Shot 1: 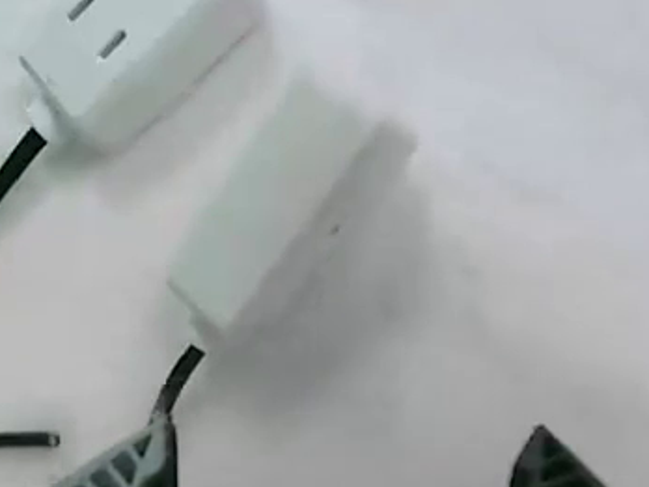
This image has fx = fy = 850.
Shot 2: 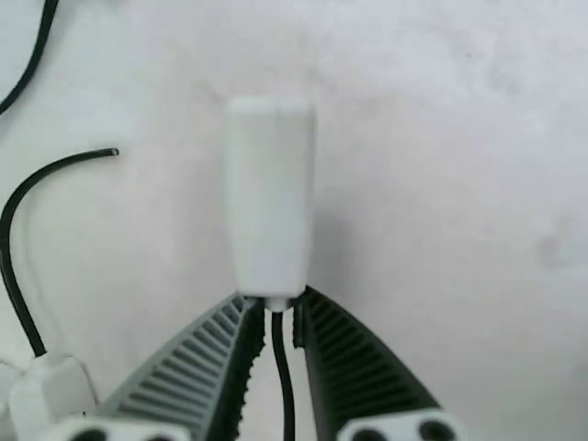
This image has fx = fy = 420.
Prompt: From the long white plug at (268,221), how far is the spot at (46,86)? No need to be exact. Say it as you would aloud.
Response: Four inches.

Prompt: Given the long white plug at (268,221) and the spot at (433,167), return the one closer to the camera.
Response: The long white plug at (268,221).

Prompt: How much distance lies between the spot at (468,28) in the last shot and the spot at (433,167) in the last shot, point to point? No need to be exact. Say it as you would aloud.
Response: Two inches.

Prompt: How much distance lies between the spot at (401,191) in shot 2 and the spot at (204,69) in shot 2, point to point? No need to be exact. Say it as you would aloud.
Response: Three inches.

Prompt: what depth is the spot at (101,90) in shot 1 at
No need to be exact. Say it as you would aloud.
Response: Six inches.

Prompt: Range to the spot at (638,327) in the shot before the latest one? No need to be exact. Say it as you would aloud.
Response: Six inches.

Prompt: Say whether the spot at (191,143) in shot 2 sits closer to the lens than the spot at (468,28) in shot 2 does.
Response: No.

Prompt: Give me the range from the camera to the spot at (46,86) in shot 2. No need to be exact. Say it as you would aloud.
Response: Six inches.

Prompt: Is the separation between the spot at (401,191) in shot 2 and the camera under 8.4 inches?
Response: Yes.

